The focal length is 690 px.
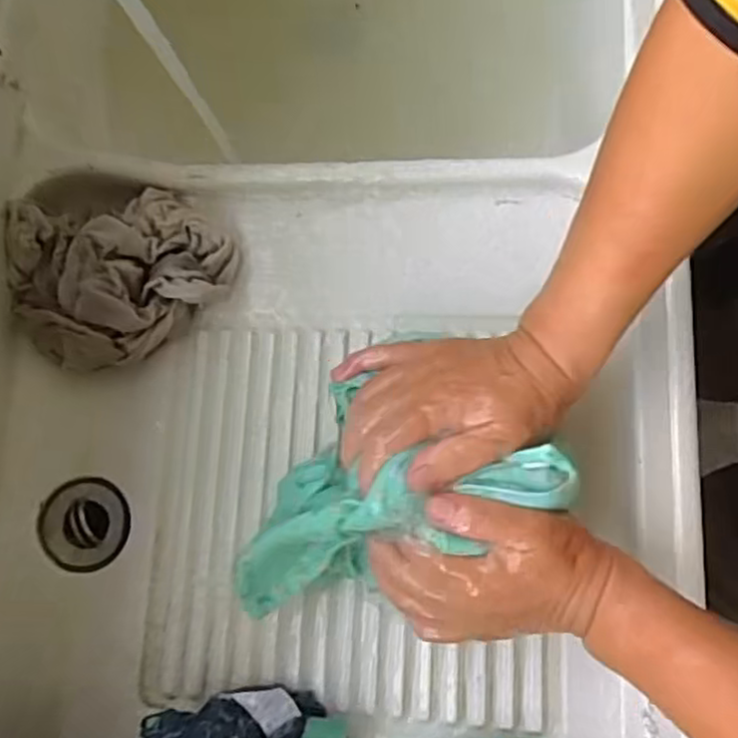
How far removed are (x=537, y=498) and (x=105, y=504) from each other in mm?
320

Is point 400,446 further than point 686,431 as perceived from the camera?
No

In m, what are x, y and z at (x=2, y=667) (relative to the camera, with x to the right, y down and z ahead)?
(-0.247, 0.201, 0.470)

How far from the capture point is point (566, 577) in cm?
36.1

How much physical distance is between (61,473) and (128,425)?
60 mm

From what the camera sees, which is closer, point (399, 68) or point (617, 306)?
point (617, 306)

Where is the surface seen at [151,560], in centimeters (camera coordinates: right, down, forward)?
(-15.5, 13.7, 49.6)

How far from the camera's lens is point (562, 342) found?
370mm

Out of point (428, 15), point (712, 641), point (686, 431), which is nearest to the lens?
point (712, 641)

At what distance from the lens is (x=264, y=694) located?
17.53 inches

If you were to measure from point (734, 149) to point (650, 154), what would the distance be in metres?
0.034

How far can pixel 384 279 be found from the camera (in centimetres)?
50.9

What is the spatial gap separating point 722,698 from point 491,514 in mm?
128

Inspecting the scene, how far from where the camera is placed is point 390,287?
50.6 centimetres

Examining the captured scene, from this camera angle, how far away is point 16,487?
1.683 ft

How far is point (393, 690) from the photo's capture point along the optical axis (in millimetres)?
450

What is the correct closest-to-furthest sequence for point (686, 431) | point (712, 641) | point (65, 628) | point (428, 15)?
1. point (712, 641)
2. point (686, 431)
3. point (65, 628)
4. point (428, 15)

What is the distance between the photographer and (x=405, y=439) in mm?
379

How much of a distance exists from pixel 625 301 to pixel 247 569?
0.889 feet

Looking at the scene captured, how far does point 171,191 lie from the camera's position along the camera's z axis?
533 millimetres

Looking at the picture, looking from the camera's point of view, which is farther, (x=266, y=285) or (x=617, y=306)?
(x=266, y=285)

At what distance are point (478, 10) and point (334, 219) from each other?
349mm

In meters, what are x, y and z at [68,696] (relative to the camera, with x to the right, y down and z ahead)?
(-0.202, 0.220, 0.469)
